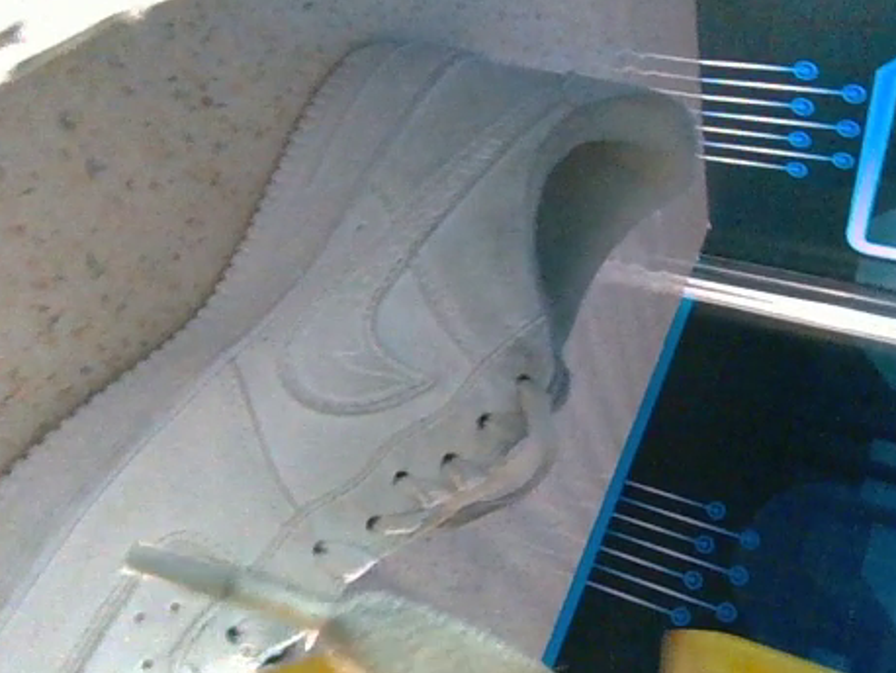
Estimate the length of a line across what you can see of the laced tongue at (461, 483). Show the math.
Actual size ≈ 5.2 cm
Opposite edges: (396, 535), (551, 412)
Apparent size = √((551 - 396)² + (535 - 412)²) = 198 px
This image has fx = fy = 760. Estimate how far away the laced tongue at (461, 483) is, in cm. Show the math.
Depth = focal length · actual size / apparent size = 760 · 5.2 / 198 = 20.0 cm
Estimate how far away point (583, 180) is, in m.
0.26
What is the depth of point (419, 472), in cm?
19.2
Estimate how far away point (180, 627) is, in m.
0.16
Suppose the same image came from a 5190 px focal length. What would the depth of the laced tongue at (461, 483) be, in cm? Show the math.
Depth = focal length · actual size / apparent size = 5190 · 5.2 / 198 = 136.3 cm
